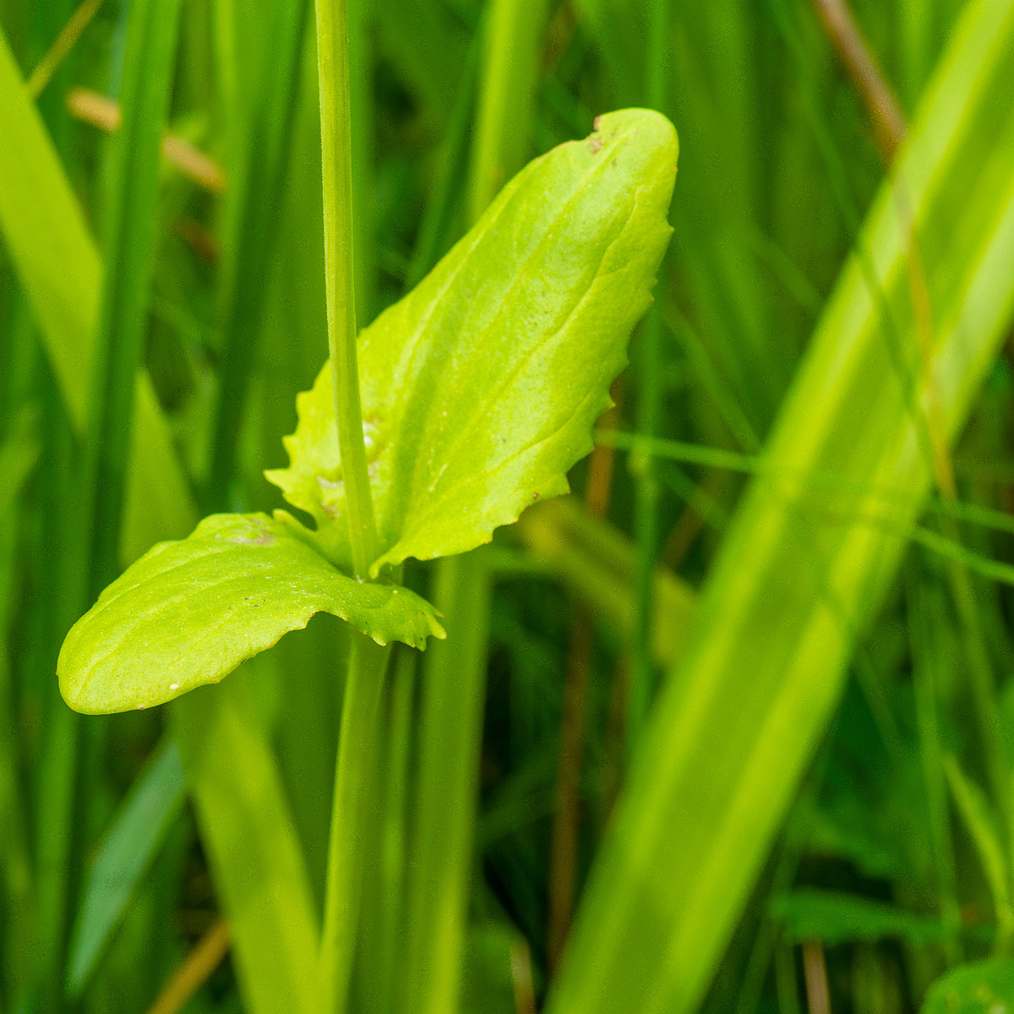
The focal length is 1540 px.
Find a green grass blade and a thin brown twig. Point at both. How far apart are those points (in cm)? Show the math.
Green grass blade: pixel (126, 858), depth ≈ 16.3 cm
Thin brown twig: pixel (171, 143), depth ≈ 18.4 cm
Difference in the image plane ≈ 8.1 cm
Depth difference = 18.4 - 16.3 = 2.1 cm
Distance = sqrt(difference in the image plane^2 + depth difference^2) = sqrt(8.1^2 + 2.1^2) = 8.4 cm
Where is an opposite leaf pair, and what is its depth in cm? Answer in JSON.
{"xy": [422, 429], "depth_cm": 12.1}
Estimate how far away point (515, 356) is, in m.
0.12
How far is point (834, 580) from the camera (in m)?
0.16
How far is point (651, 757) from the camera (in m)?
0.16
